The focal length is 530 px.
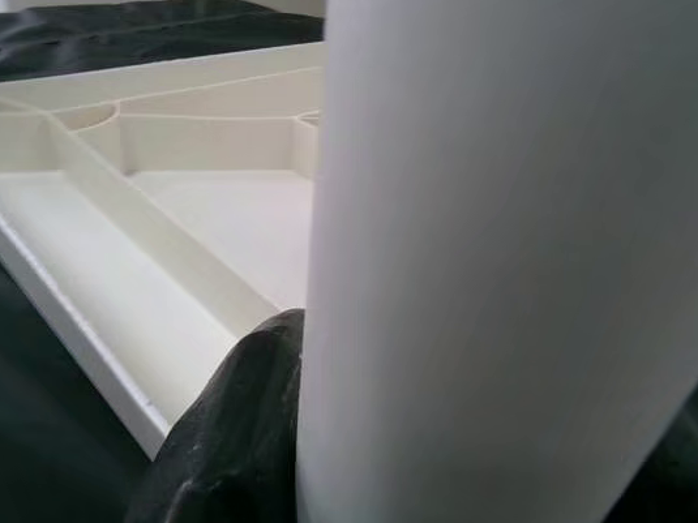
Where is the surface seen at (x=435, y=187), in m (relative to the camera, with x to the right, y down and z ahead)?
(0.008, -0.007, 0.048)

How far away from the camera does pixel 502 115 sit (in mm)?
44

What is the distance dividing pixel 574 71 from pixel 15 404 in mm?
169

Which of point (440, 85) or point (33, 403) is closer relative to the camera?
point (440, 85)

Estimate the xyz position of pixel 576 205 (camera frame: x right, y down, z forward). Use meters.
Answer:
(0.020, -0.005, 0.045)

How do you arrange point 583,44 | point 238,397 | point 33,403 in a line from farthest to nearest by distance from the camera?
1. point 33,403
2. point 238,397
3. point 583,44

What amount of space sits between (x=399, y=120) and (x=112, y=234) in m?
0.207

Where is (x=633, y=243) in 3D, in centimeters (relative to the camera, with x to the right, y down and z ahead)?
(2.6, -0.2, 4.7)

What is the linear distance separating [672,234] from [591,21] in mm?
20

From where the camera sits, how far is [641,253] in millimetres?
47

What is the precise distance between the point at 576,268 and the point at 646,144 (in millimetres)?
12

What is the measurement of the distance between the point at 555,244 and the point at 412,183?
1.4 cm

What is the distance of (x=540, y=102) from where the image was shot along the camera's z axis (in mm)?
42

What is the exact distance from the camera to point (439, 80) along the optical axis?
0.045 m

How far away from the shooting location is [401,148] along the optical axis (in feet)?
0.159

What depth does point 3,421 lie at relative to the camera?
149mm

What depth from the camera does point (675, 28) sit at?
0.039 meters

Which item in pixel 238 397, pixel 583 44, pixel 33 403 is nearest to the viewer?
pixel 583 44

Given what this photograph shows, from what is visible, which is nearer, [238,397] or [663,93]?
[663,93]

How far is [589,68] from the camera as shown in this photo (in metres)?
0.041

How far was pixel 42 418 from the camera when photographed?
151 mm

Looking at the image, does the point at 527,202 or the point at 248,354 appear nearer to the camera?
the point at 527,202
